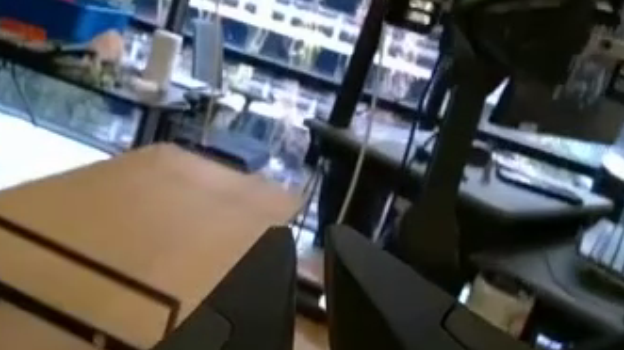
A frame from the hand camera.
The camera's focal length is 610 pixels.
- Given point (598, 254) and point (223, 134), return the one closer to the camera.
(A) point (223, 134)
(B) point (598, 254)
- (B) point (598, 254)
- Quick one: point (426, 221) nearer the lens than point (506, 247)?
(A) Yes
(B) No
- (A) Yes
- Of the two, point (244, 183) and point (238, 243), which one is farther back?
(A) point (244, 183)
(B) point (238, 243)
- (A) point (244, 183)
- Give me the depth of point (268, 63).
(A) 122.6 centimeters
(B) 345.5 centimeters
(C) 580.0 centimeters
(D) 205.8 centimeters
- (B) 345.5 centimeters
